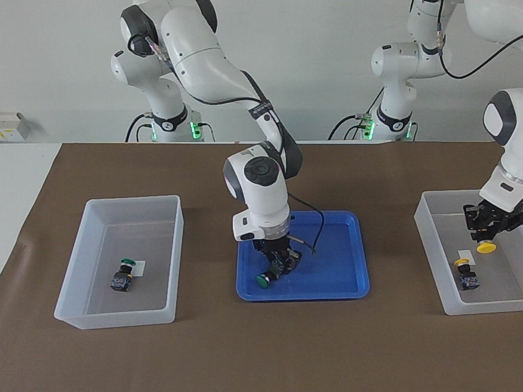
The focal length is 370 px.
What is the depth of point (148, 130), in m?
1.359
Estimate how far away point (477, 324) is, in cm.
88.9
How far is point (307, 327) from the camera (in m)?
0.878
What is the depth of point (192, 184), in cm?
113.4
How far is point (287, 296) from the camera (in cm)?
90.8
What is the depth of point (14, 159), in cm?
117.6
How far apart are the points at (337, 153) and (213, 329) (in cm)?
68.5
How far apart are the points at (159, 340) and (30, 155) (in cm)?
79.2
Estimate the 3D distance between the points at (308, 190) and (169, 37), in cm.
57.1
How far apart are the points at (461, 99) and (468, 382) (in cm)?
155.6
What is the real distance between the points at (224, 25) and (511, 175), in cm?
132.1
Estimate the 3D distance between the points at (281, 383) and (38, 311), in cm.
60.8
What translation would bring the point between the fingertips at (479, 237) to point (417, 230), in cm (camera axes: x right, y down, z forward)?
-7.9, -1.0, 18.7
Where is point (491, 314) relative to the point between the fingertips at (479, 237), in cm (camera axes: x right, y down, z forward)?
5.8, 19.3, 5.4
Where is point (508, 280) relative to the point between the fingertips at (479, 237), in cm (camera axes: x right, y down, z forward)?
13.5, 11.9, 11.3
